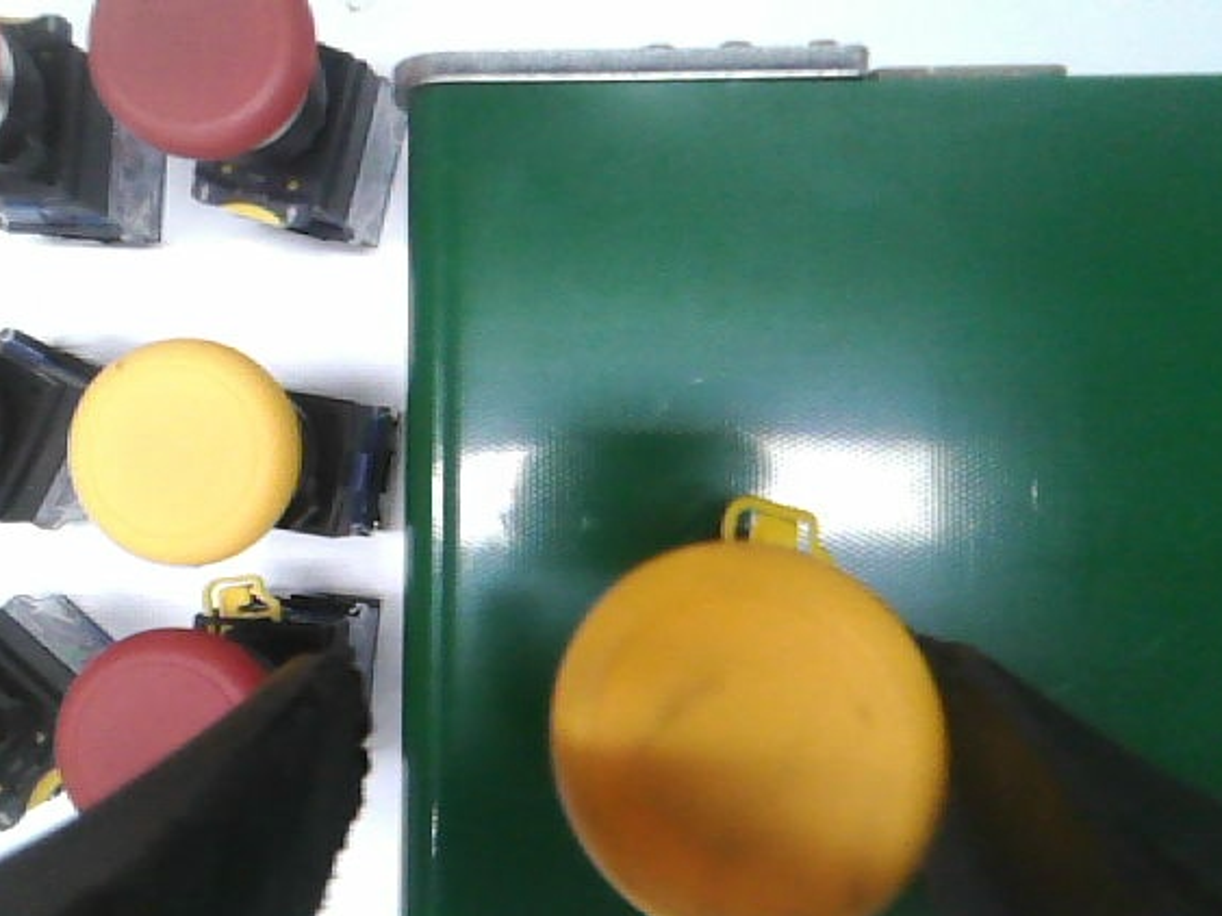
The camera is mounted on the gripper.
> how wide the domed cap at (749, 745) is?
about 4.1 cm
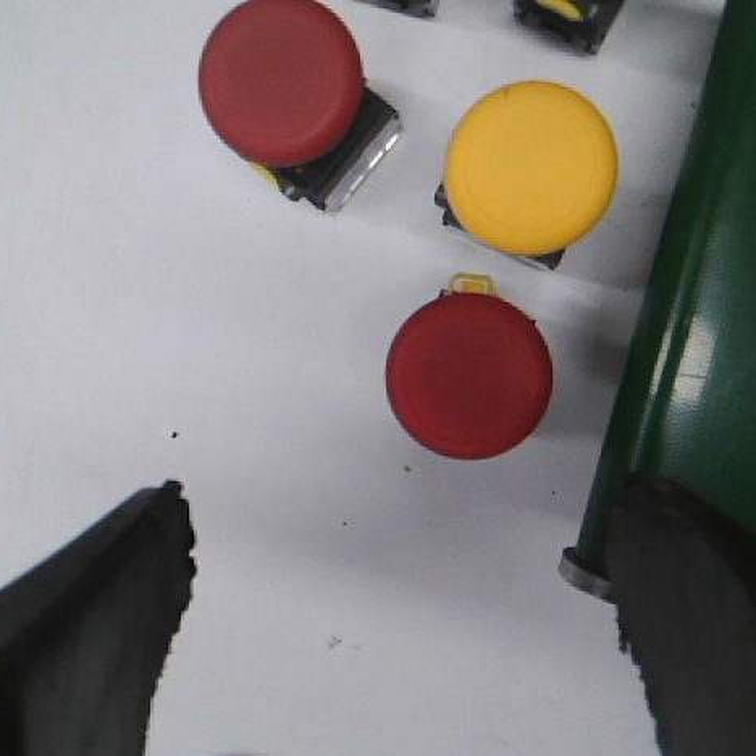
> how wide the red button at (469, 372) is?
about 3.8 cm
